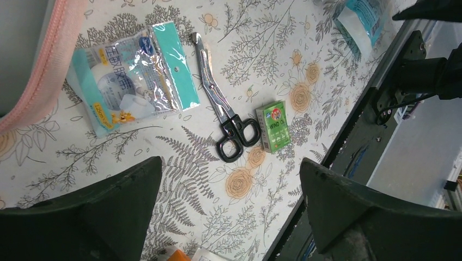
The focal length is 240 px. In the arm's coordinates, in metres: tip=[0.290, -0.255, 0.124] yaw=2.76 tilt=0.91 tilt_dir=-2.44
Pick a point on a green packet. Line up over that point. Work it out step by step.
Green packet: at (270, 112)
Going straight down, the gripper lands at: (174, 141)
Offset right in the picture ≈ 0.113 m
Offset up in the picture ≈ 0.029 m
Picture right, in the arm's axes = (cos(yaw), sin(yaw)) = (cos(2.76), sin(2.76)) = (-0.928, 0.372)
Picture up, in the arm's axes = (-sin(yaw), cos(yaw)) = (-0.372, -0.928)
Move = offset right × picture right + offset up × picture up = 0.113 × (-0.928, 0.372) + 0.029 × (-0.372, -0.928) = (-0.116, 0.015) m
Goal = tip + move = (0.290, -0.255) + (-0.116, 0.015) = (0.174, -0.240) m
Distance to move = √((-0.116)² + 0.015²) = 0.117 m
Lined up before the move (within 0.02 m)? 0.117 ≥ 0.02, so no
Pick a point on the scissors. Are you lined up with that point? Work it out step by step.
Scissors: at (233, 126)
Going straight down, the gripper lands at: (174, 141)
Offset right in the picture ≈ 0.069 m
Offset up in the picture ≈ 0.013 m
Picture right, in the arm's axes = (cos(yaw), sin(yaw)) = (cos(2.76), sin(2.76)) = (-0.928, 0.372)
Picture up, in the arm's axes = (-sin(yaw), cos(yaw)) = (-0.372, -0.928)
Move = offset right × picture right + offset up × picture up = 0.069 × (-0.928, 0.372) + 0.013 × (-0.372, -0.928) = (-0.069, 0.014) m
Goal = tip + move = (0.290, -0.255) + (-0.069, 0.014) = (0.221, -0.241) m
Distance to move = √((-0.069)² + 0.014²) = 0.070 m
Lined up (within 0.02 m)? 0.070 ≥ 0.02, so no
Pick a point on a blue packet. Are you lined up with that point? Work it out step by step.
Blue packet: at (129, 77)
Going straight down, the gripper lands at: (174, 141)
Offset right in the picture ≈ -0.044 m
Offset up in the picture ≈ 0.060 m
Picture right, in the arm's axes = (cos(yaw), sin(yaw)) = (cos(2.76), sin(2.76)) = (-0.928, 0.372)
Picture up, in the arm's axes = (-sin(yaw), cos(yaw)) = (-0.372, -0.928)
Move = offset right × picture right + offset up × picture up = -0.044 × (-0.928, 0.372) + 0.060 × (-0.372, -0.928) = (0.019, -0.072) m
Goal = tip + move = (0.290, -0.255) + (0.019, -0.072) = (0.309, -0.327) m
Distance to move = √(0.019² + (-0.072)²) = 0.074 m
Lined up (within 0.02 m)? 0.074 ≥ 0.02, so no
